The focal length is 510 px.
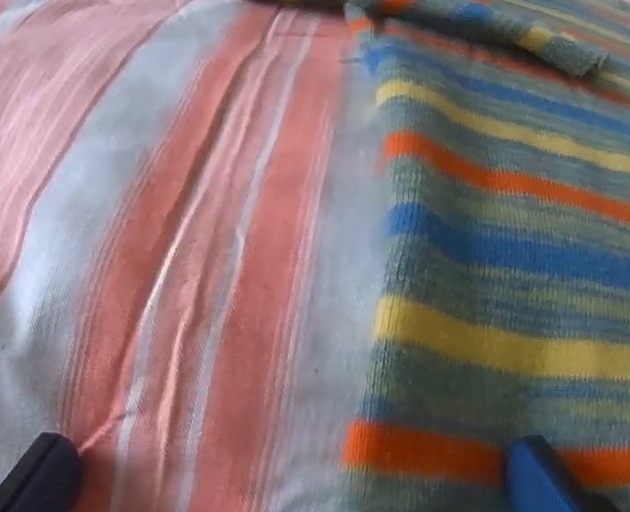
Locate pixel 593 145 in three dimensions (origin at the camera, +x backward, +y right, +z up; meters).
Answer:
(-0.196, 0.118, 0.050)

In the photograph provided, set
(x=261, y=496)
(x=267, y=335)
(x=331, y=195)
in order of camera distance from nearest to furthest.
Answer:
(x=261, y=496) < (x=267, y=335) < (x=331, y=195)

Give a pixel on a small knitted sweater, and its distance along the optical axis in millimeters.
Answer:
(623,278), 149 millimeters

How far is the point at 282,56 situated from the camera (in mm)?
211

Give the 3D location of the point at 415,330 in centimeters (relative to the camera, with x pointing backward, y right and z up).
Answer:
(-12.3, 2.4, -1.8)

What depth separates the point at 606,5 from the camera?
36.2cm

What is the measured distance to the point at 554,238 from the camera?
0.509 ft

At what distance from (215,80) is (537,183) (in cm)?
12.7

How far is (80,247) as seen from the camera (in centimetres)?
13.6

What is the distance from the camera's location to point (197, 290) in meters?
0.133

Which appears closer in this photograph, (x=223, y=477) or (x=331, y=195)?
(x=223, y=477)

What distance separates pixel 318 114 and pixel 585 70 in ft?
0.511

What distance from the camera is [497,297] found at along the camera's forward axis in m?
0.138

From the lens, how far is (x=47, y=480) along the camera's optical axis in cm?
8.5

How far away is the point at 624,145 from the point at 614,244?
7.3 cm

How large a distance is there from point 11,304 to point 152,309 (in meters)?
0.041

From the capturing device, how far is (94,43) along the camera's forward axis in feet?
0.706

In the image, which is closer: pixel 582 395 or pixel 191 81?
pixel 582 395
